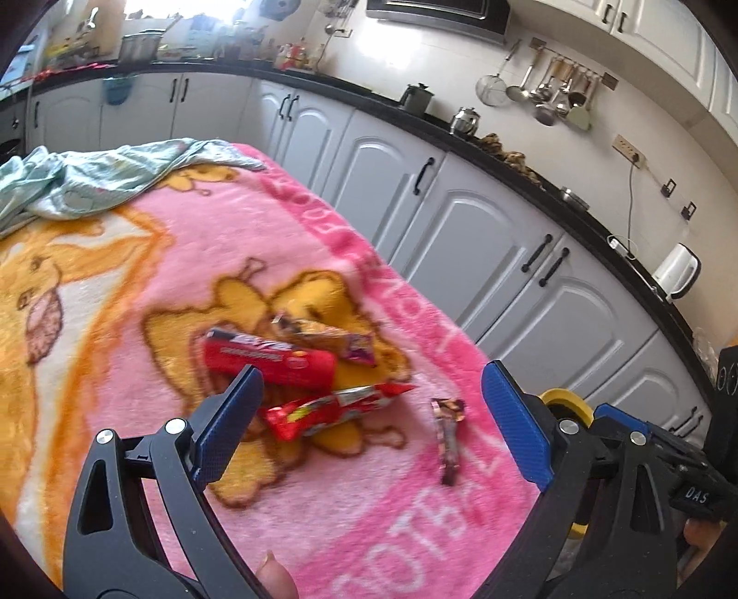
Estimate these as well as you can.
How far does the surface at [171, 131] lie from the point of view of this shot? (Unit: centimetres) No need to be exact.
about 100 centimetres

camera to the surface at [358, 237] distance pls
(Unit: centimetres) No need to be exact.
about 38 centimetres

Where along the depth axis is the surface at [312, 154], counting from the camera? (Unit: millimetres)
about 1043 millimetres

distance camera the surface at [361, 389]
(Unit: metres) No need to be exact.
about 0.19 metres

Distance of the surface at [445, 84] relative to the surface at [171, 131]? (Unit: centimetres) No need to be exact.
about 140 centimetres

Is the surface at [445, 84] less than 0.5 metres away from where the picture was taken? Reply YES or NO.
NO

